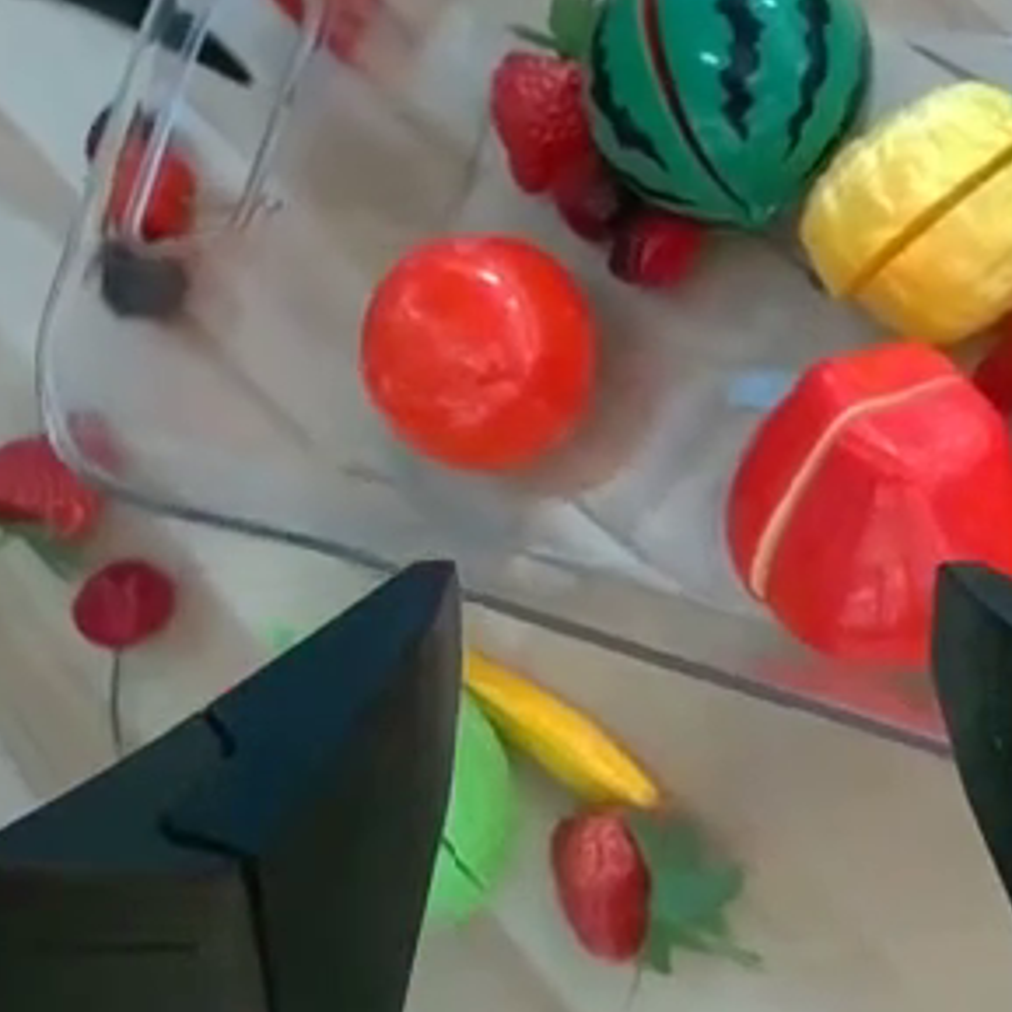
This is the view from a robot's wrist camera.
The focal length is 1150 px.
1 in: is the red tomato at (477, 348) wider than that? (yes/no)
yes
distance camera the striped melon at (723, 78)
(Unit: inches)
9.3
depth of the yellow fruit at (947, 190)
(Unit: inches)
8.8
